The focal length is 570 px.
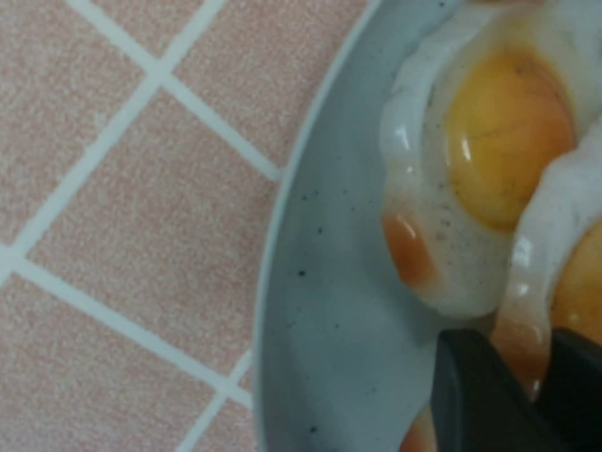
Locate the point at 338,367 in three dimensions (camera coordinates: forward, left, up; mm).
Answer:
(124, -8, -31)

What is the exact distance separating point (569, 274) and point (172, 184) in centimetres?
7.9

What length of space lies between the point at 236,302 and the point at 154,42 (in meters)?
0.055

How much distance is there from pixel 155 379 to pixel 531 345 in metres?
0.074

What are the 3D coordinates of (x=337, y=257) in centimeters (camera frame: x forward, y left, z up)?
(11.9, -0.8, -0.7)

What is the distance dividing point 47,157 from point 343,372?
7.4 centimetres

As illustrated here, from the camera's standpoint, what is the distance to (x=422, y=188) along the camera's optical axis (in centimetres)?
11.2

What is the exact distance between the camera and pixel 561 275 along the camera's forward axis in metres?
0.111

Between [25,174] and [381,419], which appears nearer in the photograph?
[25,174]

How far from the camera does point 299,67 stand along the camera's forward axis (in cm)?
11.7

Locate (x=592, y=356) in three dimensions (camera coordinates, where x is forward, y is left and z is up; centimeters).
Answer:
(9.7, -4.9, -2.2)

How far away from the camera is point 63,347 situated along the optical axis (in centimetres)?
10.7

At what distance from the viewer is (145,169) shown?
10.9 cm

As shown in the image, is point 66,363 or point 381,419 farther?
point 381,419

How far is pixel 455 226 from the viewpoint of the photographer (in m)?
0.114

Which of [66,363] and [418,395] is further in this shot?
[418,395]

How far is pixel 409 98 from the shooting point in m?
0.110

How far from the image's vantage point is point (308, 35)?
116 mm

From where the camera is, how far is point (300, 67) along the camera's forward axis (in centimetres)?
11.7

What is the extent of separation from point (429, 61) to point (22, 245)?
0.271 feet

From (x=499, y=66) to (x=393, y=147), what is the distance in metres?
0.025
